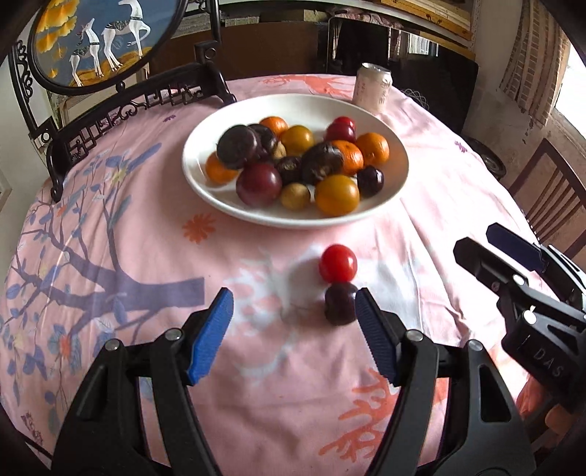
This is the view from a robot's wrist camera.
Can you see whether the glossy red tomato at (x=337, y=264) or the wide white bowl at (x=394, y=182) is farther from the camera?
the wide white bowl
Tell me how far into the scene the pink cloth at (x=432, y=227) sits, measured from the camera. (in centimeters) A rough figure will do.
21 centimeters
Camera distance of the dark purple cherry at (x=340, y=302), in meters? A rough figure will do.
0.14 meters
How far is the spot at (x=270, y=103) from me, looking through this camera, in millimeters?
301 millimeters
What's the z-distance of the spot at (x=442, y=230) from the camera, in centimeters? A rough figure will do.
20 centimeters
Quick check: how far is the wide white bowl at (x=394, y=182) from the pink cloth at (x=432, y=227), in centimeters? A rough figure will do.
6 centimeters
